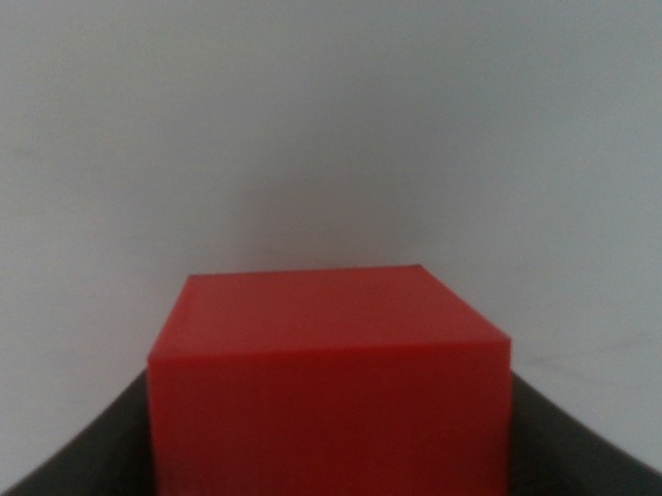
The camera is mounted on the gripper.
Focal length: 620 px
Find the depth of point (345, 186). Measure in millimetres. About 149 mm from the camera.
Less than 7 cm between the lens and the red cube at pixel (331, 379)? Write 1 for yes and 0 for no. 0
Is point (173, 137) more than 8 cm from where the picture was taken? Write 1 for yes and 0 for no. 1
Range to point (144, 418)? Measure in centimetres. Approximately 9.3 cm.
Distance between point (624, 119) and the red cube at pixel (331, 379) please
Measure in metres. I get 0.113 m.
